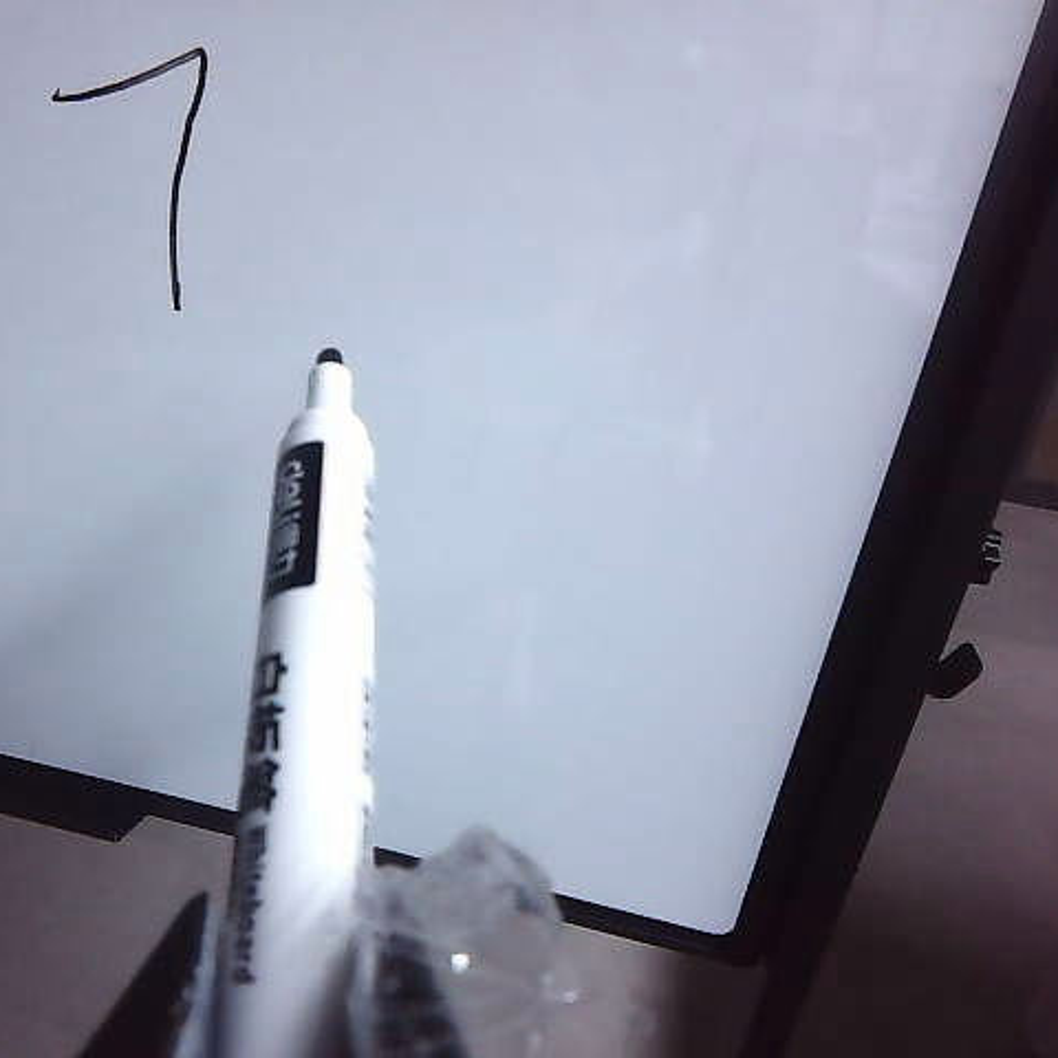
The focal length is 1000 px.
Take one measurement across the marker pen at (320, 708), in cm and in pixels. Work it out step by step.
Real span ~ 1.3 cm
Edge pixels: (251, 700), (367, 714)
Span in pixels = sqrt((367 - 251)**2 + (714 - 700)**2) = 117 px
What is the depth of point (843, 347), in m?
0.373
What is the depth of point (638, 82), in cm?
35.3
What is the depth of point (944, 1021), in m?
1.292
